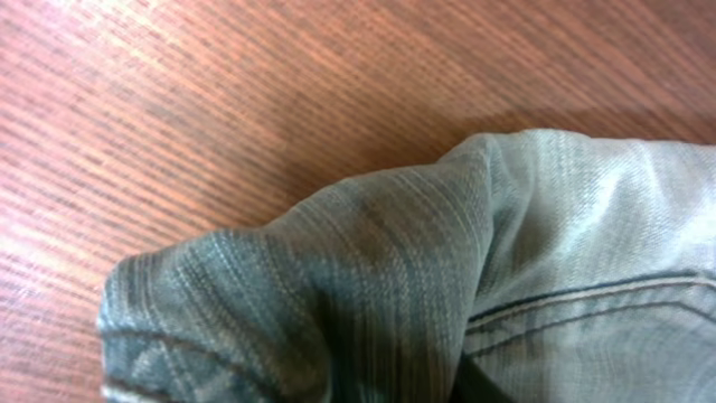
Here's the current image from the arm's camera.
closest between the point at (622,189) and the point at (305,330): point at (305,330)
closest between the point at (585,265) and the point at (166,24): point at (166,24)
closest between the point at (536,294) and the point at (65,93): point at (65,93)
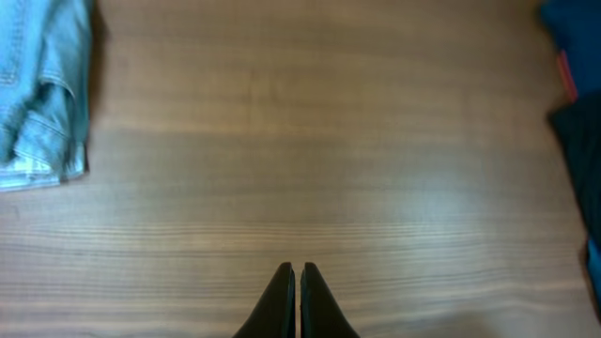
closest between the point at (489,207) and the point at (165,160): point at (165,160)
